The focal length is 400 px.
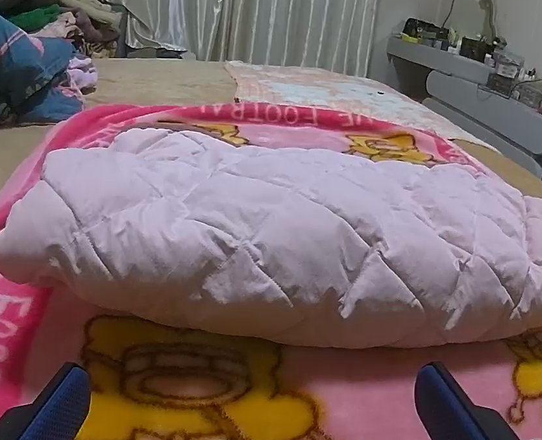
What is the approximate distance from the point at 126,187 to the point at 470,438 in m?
0.251

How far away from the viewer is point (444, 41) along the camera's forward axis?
8.826 feet

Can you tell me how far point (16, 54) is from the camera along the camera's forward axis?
0.718 meters

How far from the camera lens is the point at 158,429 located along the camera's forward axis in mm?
231

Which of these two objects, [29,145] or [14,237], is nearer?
[14,237]

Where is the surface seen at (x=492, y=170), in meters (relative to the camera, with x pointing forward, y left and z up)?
(0.859, -0.537, 0.130)

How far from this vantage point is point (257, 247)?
0.852ft

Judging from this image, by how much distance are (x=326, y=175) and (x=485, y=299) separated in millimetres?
173

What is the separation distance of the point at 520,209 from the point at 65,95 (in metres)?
0.977

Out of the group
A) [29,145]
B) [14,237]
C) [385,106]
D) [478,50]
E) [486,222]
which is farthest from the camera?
[478,50]

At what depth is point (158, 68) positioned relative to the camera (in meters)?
1.511

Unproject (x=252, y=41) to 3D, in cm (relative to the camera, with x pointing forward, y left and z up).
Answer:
(274.6, 12.4, 132.3)

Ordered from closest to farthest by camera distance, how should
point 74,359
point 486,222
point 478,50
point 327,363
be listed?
point 74,359 < point 327,363 < point 486,222 < point 478,50

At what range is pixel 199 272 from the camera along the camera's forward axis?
24.2 centimetres

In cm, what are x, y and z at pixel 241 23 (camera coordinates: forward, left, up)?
(264.8, 19.3, 143.2)

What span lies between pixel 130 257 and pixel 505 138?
6.693 ft

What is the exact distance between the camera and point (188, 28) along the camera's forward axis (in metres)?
2.641

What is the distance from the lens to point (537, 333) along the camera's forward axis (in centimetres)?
35.7

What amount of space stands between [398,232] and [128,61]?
5.525ft

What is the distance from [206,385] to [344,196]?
0.582 feet

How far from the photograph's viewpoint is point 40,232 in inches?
8.51

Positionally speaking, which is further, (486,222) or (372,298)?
(486,222)

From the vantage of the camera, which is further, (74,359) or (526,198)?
(526,198)
